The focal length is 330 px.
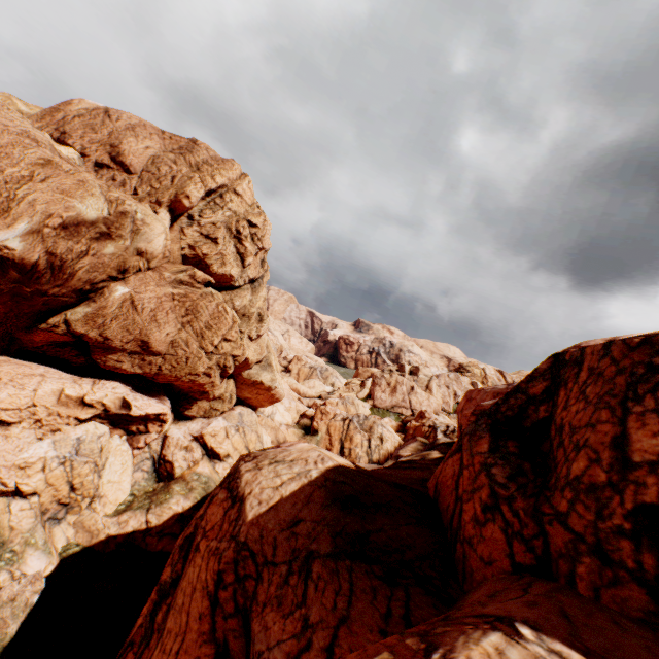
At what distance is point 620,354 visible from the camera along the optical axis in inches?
303

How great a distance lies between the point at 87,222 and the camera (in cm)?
1997

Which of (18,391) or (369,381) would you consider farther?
(369,381)

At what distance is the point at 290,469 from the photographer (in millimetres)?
14008

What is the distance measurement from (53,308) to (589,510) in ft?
97.3

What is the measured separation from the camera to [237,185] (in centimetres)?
3347

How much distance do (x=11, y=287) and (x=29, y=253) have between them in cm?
271

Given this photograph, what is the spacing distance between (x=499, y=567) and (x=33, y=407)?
88.0 ft

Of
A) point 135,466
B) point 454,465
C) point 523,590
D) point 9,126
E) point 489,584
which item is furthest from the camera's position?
point 135,466

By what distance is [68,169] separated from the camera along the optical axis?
1931 cm

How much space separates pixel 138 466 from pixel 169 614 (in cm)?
2033

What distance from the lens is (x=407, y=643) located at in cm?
538

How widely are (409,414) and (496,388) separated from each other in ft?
133

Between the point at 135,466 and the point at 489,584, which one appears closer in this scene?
the point at 489,584

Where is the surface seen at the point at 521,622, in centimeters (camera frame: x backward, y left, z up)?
(-521, -304, -463)

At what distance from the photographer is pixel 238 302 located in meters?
34.2

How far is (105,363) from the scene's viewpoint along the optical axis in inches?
989

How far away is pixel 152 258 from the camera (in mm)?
27406

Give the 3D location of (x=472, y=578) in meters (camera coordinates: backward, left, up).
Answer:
(-8.80, -3.81, -6.64)

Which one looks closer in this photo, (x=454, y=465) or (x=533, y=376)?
(x=533, y=376)

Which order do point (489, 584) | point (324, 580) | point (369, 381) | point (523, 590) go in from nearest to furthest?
1. point (523, 590)
2. point (489, 584)
3. point (324, 580)
4. point (369, 381)

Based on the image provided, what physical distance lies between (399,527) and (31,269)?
22431 mm

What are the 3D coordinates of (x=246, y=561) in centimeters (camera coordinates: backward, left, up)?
(-1078, 271, -760)
